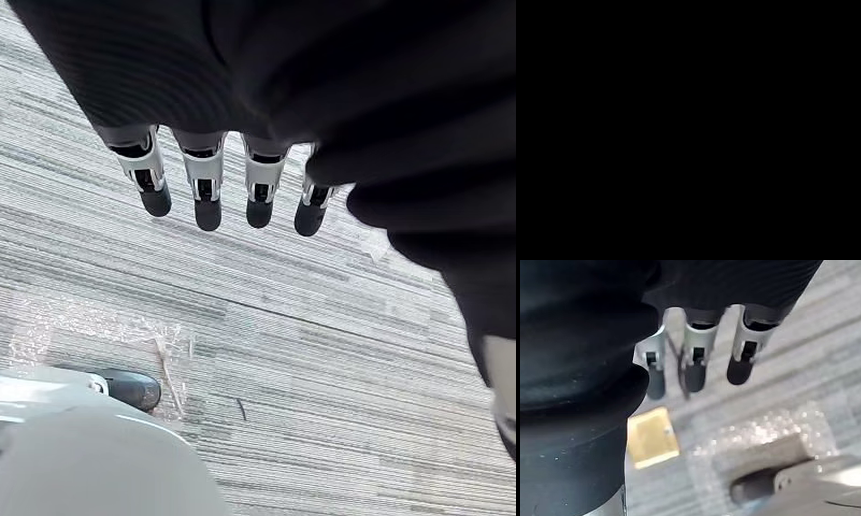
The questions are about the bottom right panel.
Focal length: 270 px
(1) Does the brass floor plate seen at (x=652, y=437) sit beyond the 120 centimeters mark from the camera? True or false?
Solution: False
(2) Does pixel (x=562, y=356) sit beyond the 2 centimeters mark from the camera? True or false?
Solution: True
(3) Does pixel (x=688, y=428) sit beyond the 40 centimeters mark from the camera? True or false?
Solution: True
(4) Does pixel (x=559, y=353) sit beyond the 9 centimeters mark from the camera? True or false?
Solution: False
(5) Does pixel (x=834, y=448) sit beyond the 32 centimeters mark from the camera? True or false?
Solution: True
